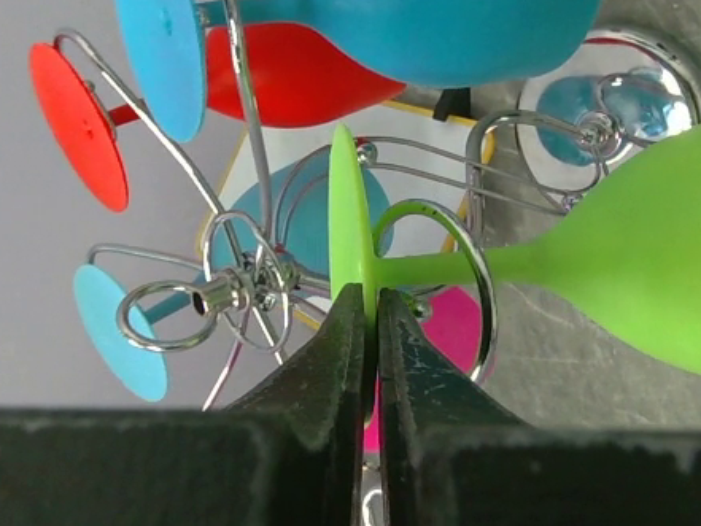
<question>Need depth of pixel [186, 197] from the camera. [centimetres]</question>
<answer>Around 72.6 cm</answer>
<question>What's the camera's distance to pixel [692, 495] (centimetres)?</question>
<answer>Around 3.1 cm</answer>
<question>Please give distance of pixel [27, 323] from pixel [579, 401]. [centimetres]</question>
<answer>Around 52.4 cm</answer>
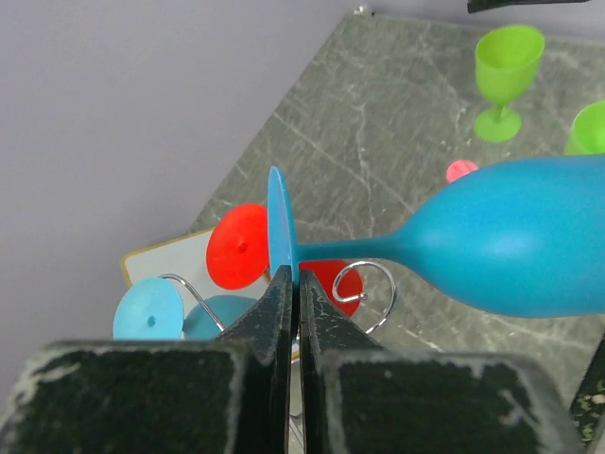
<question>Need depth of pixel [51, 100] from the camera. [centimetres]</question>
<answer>Around 50.5 cm</answer>
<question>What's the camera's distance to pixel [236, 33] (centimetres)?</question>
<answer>Around 68.9 cm</answer>
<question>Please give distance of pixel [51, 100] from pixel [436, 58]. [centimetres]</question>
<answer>Around 68.8 cm</answer>
